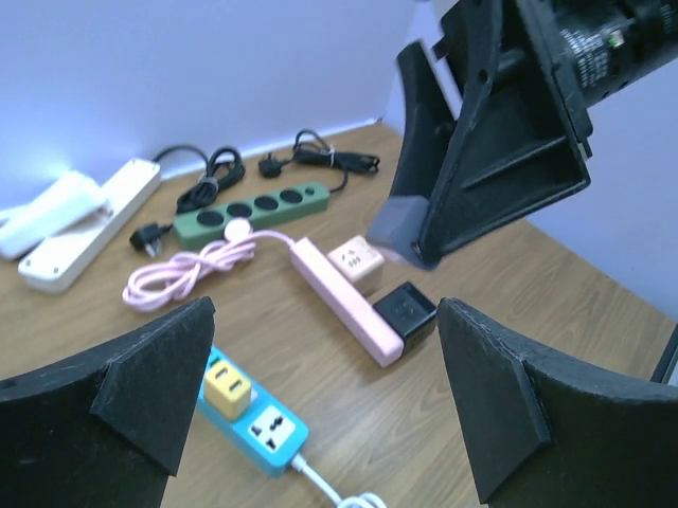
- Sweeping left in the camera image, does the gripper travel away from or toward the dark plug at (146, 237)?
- toward
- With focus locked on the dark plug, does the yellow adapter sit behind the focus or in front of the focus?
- in front of the focus
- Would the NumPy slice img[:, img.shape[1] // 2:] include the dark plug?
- no
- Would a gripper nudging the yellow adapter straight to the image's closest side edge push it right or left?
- left
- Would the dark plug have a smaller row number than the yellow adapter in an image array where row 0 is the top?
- yes
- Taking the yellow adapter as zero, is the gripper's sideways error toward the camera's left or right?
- right
